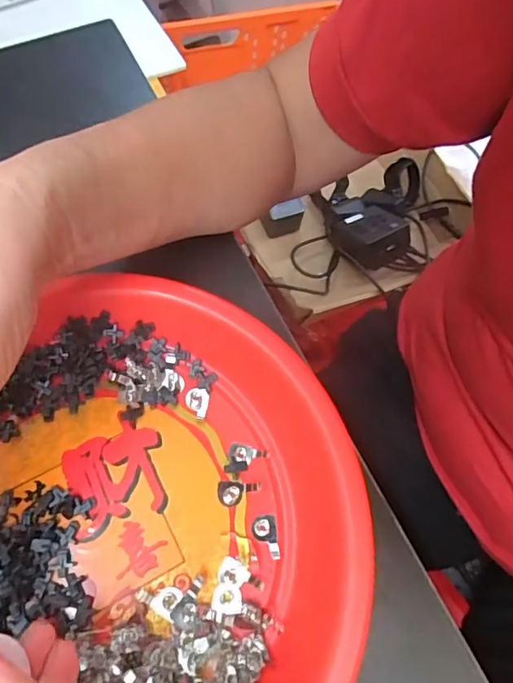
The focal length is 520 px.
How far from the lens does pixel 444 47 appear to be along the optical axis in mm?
220

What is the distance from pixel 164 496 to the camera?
0.786ft

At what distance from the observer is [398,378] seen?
442 mm

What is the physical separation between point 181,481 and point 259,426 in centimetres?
4.4

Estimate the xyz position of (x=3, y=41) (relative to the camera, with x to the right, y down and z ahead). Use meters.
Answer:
(-0.396, -0.471, 0.766)

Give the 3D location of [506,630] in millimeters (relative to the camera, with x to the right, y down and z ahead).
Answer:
(164, 190, 370)

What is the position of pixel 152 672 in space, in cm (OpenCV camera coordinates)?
(-4.2, 13.0, 21.1)

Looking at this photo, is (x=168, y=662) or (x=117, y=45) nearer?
(x=168, y=662)

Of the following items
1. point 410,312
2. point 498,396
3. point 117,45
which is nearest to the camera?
point 498,396

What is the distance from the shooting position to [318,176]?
0.32m

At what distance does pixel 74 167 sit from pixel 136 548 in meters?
0.16

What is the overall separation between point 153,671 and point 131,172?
20.2 cm

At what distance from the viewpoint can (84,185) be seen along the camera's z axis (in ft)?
0.62

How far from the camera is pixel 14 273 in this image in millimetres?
156

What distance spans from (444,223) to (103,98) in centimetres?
56.5

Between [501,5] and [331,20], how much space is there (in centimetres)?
8.5

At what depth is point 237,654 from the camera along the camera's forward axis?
21.6 cm

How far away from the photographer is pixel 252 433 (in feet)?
0.84

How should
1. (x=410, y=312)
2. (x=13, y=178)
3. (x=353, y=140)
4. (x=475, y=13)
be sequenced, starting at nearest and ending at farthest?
1. (x=13, y=178)
2. (x=475, y=13)
3. (x=353, y=140)
4. (x=410, y=312)

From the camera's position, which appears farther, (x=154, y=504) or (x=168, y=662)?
(x=154, y=504)

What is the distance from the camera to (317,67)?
266 millimetres

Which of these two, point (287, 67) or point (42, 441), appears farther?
point (287, 67)

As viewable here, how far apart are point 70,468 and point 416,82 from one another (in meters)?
0.24
